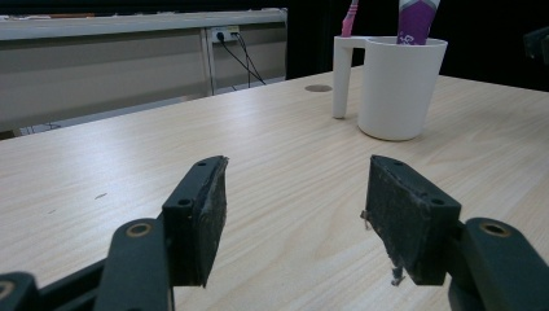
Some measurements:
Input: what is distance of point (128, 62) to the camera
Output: 1.326 meters.
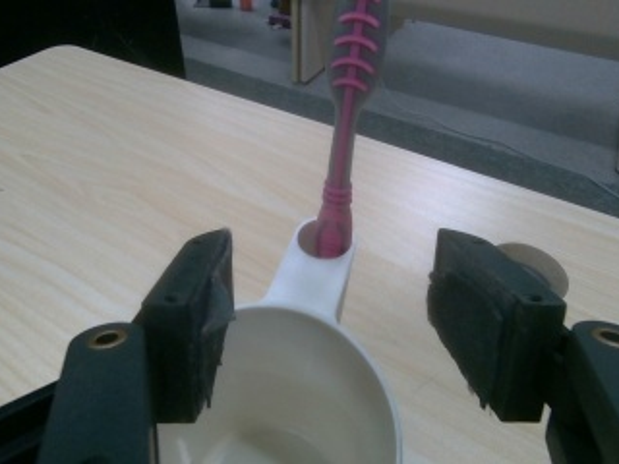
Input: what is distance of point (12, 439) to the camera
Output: 0.060 meters.
